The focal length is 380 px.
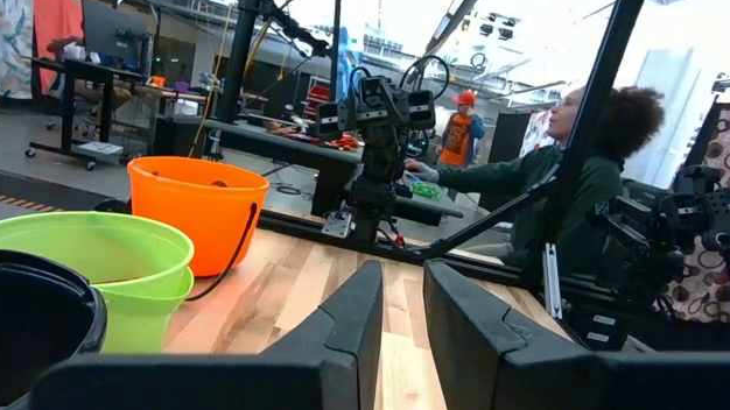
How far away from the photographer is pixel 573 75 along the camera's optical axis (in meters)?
4.882

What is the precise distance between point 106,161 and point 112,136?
76.4cm

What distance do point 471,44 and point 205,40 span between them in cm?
355.3

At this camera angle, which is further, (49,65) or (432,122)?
(49,65)

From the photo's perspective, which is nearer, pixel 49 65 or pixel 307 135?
pixel 307 135

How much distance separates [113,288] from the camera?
0.810 feet

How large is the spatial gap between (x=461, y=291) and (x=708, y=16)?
480.6 cm

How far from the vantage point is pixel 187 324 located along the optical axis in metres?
0.411

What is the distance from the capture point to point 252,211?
0.509 meters

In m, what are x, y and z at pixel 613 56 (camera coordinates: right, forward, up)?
(0.441, 0.661, 0.264)

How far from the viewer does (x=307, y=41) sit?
1.299 m

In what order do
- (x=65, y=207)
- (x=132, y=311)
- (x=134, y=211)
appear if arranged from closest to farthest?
(x=132, y=311) < (x=134, y=211) < (x=65, y=207)

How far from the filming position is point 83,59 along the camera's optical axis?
11.883 ft

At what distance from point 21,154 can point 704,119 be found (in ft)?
18.985

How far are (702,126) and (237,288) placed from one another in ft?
11.209

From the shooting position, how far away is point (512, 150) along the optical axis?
5636 mm

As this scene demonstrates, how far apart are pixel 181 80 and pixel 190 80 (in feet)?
0.464

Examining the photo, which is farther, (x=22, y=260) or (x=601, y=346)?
(x=601, y=346)

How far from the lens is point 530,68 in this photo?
5.040 meters

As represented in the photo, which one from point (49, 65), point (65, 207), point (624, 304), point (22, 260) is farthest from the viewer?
point (49, 65)

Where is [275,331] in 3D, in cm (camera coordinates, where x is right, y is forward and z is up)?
(-10.4, 43.8, -14.7)

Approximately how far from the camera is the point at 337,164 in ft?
3.571

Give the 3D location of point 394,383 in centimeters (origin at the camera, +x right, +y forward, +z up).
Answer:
(3.2, 39.6, -19.0)
